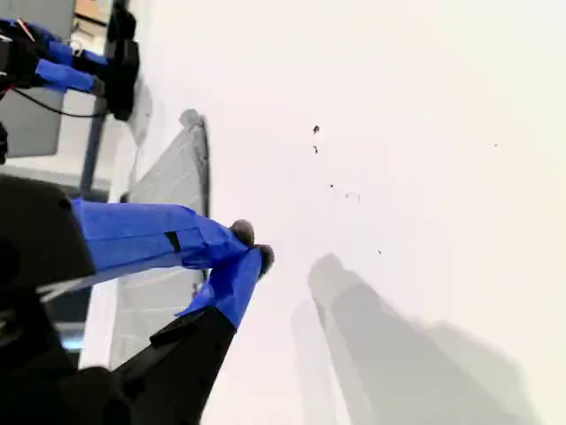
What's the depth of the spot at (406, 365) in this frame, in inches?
Approx. 5.1 inches
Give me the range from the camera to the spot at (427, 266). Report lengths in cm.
Approx. 12.8 centimetres
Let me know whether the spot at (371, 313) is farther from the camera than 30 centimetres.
No
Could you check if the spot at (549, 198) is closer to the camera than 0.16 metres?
Yes
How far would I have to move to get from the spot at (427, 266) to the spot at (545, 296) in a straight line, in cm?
Approx. 3.5 centimetres
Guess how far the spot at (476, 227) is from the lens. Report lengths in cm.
Approx. 11.7 centimetres
